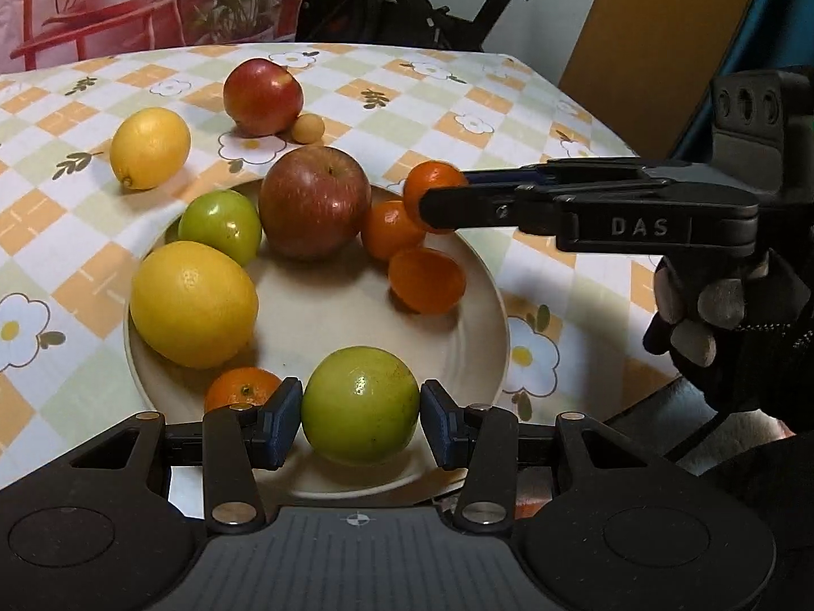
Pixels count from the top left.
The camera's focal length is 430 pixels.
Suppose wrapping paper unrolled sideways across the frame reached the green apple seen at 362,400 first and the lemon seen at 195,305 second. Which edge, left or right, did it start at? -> right
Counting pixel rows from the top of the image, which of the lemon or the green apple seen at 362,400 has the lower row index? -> the lemon
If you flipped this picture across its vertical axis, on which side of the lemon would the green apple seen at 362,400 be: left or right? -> left
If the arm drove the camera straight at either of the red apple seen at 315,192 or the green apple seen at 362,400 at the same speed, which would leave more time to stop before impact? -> the red apple
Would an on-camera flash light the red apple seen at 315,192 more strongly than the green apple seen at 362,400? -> no
